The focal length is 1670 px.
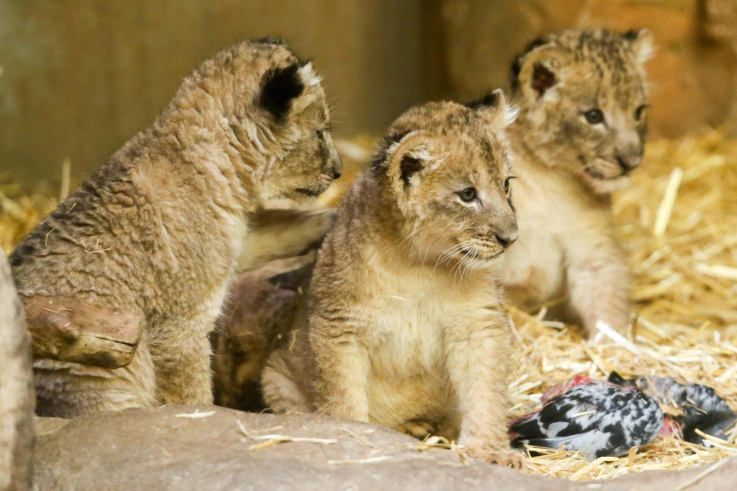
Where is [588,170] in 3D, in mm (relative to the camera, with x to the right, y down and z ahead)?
(1633, -559, 12375)

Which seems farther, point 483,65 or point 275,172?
point 483,65

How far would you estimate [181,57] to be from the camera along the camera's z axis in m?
17.2

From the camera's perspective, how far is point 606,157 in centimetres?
1221

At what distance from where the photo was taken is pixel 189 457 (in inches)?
264

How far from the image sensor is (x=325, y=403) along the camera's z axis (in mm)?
8531

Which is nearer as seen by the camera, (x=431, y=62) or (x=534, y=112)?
(x=534, y=112)

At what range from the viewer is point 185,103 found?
9.09 m

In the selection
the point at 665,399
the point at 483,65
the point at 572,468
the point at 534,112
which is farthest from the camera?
the point at 483,65

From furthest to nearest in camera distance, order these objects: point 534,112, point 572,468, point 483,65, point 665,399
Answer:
1. point 483,65
2. point 534,112
3. point 665,399
4. point 572,468

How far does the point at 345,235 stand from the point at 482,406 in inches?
48.0

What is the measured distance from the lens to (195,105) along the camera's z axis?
9039 mm

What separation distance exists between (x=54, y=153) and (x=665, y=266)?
634cm

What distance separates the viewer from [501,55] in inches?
757

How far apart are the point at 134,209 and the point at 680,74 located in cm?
1194

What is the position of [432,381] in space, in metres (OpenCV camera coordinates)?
(0.35, 0.74, 9.06)

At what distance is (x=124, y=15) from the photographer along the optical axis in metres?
16.6

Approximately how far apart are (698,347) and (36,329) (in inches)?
239

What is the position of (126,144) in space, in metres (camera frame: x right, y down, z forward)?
(-1.35, -0.56, 9.29)

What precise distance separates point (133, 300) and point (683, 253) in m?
8.24

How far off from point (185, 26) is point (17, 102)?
6.23ft

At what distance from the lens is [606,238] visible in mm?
12656

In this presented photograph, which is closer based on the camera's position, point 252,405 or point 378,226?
point 378,226
